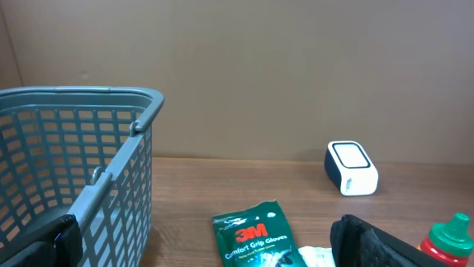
1. If this image were a map with north pointing down, which of the small white box scanner @ 350,167 or the crinkled green glove packet @ 262,258 would lie further north?
A) the small white box scanner
B) the crinkled green glove packet
B
2. Discarding the one that sits higher in the picture, which of the small white box scanner @ 350,167 or the crinkled green glove packet @ 262,258 is kept?
A) the crinkled green glove packet
B) the small white box scanner
A
3. From the camera's viewpoint, should the small white box scanner @ 350,167 be moved left or right to close the sideways gap to the crinkled green glove packet @ 262,258?
A) left
B) right
A
4. A helper must lay a rope straight from the camera to one object. Which requires the shortest rope, the bottle @ 447,244 or the small white box scanner @ 350,167?
A) the bottle
B) the small white box scanner
A
5. The bottle @ 447,244 lands on which side, right or left, if the image is flipped side-to-side?
A) right
B) left
B
6. Sorting objects by depth in ascending order, with depth measured from the camera, which comes first, the small white box scanner @ 350,167 or the bottle @ 447,244?
A) the small white box scanner
B) the bottle
B
